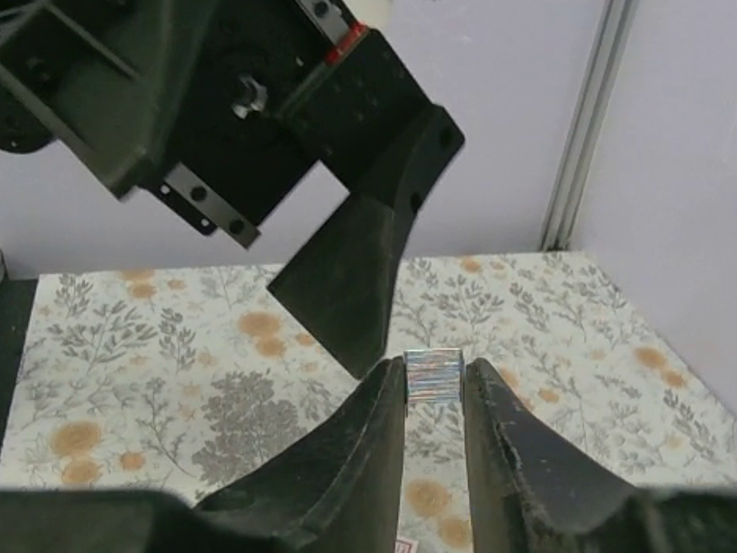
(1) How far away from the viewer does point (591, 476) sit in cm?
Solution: 8.0cm
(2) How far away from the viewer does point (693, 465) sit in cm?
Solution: 63.6cm
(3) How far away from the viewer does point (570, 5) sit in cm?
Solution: 81.8cm
